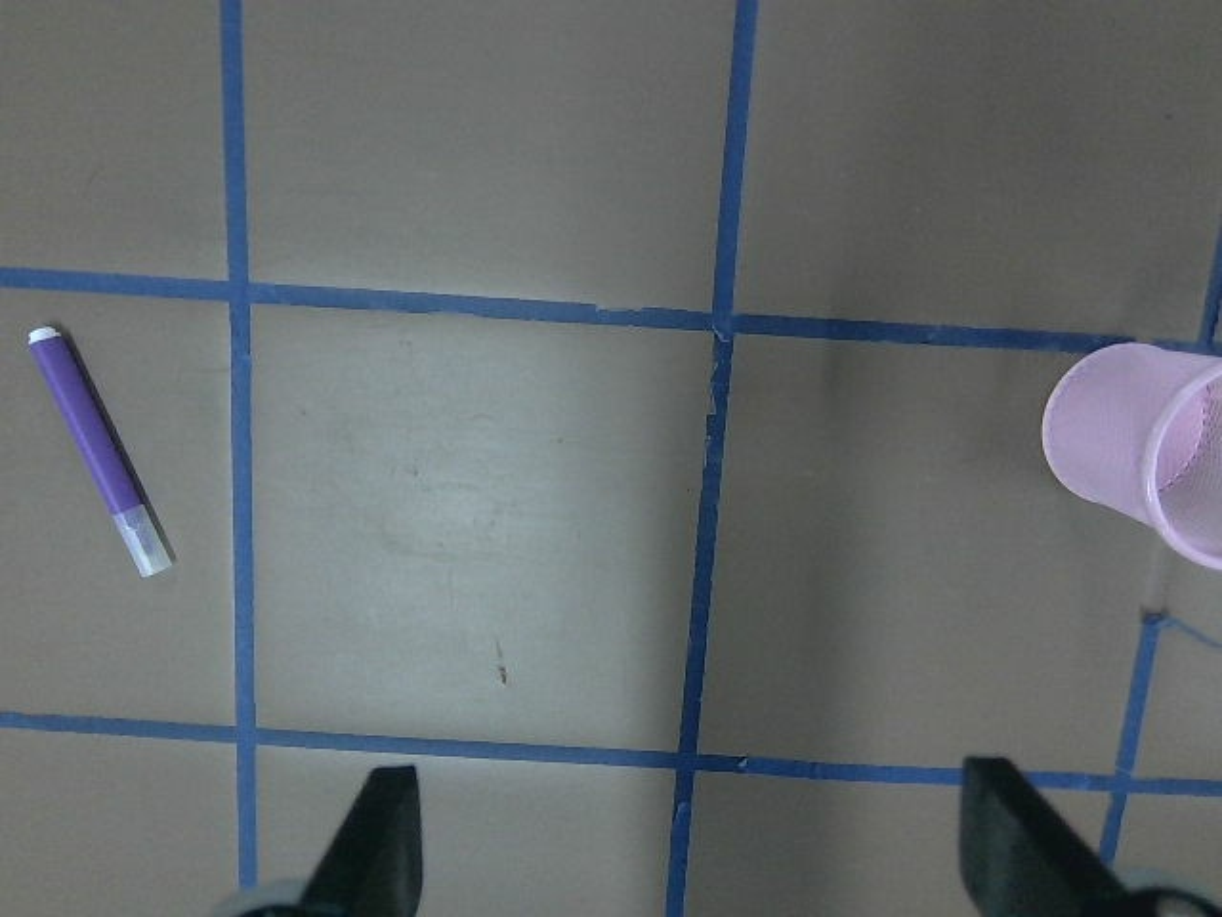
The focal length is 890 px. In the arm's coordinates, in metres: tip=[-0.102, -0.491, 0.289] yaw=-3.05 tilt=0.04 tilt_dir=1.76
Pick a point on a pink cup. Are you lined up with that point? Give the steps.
Pink cup: pixel (1146, 449)
Going straight down, the gripper lands at: (641, 482)
Offset right in the image ≈ 0.199 m
Offset up in the image ≈ 0.028 m
Image right, in the arm's axes = (cos(yaw), sin(yaw)) = (cos(-3.05), sin(-3.05)) = (-0.996, -0.091)
Image up, in the arm's axes = (-sin(yaw), cos(yaw)) = (0.091, -0.996)
Move = offset right × image right + offset up × image up = 0.199 × (-0.996, -0.091) + 0.028 × (0.091, -0.996) = (-0.196, -0.046) m
Goal = tip + move = (-0.102, -0.491) + (-0.196, -0.046) = (-0.298, -0.537) m
Distance to move = √((-0.196)² + (-0.046)²) = 0.201 m
Lined up (within 0.02 m)? 0.201 ≥ 0.02, so no
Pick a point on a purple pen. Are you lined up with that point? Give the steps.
Purple pen: pixel (98, 451)
Going straight down, the gripper lands at: (641, 482)
Offset right in the image ≈ -0.273 m
Offset up in the image ≈ 0.022 m
Image right, in the arm's axes = (cos(yaw), sin(yaw)) = (cos(-3.05), sin(-3.05)) = (-0.996, -0.091)
Image up, in the arm's axes = (-sin(yaw), cos(yaw)) = (0.091, -0.996)
Move = offset right × image right + offset up × image up = -0.273 × (-0.996, -0.091) + 0.022 × (0.091, -0.996) = (0.274, 0.003) m
Goal = tip + move = (-0.102, -0.491) + (0.274, 0.003) = (0.172, -0.488) m
Distance to move = √(0.274² + 0.003²) = 0.274 m
Lined up (within 0.02 m)? 0.274 ≥ 0.02, so no
